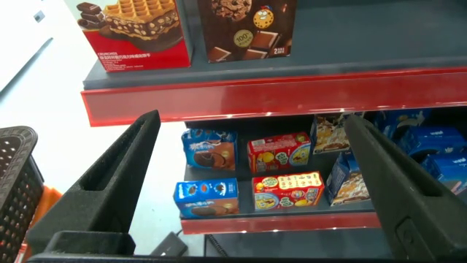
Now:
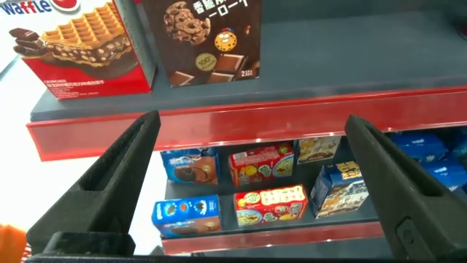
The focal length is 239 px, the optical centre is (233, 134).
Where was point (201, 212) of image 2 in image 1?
[221, 193]
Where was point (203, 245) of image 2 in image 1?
[220, 226]
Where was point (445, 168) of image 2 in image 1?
[464, 159]
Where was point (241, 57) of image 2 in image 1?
[276, 34]
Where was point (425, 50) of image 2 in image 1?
[450, 33]
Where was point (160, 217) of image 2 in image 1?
[181, 196]
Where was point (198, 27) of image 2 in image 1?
[240, 4]
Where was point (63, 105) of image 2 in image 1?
[111, 77]
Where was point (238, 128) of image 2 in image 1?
[270, 100]
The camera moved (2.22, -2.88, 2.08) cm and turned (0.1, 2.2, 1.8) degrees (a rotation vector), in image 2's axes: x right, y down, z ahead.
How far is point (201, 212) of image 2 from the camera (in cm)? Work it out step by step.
Same point in image 1: (221, 193)
Lens distortion: small
With the camera's turn undone = (221, 193) rotated by (-0.1, -2.2, -1.8) degrees = (214, 194)
Parallax in y = 194 - 212 = -18 px
Pixels from centre = 194 - 134 = 60 px
Depth = (focal length · move down - pixels from centre · move ahead) / parallax = (239 · (-2.88) - 60 · 2.08) / (-18) = (-688.32 - 124.8) / (-18) = -813.12 / (-18) = 45.2 cm
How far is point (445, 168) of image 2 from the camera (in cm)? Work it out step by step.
Same point in image 1: (464, 159)
Lens distortion: small
With the camera's turn undone = (464, 159) rotated by (-0.1, -2.2, -1.8) degrees = (448, 152)
Parallax in y = 152 - 168 = -16 px
Pixels from centre = 152 - 134 = 18 px
Depth = (focal length · move down - pixels from centre · move ahead) / parallax = (239 · (-2.88) - 18 · 2.08) / (-16) = (-688.32 - 37.44) / (-16) = -725.76 / (-16) = 45.4 cm
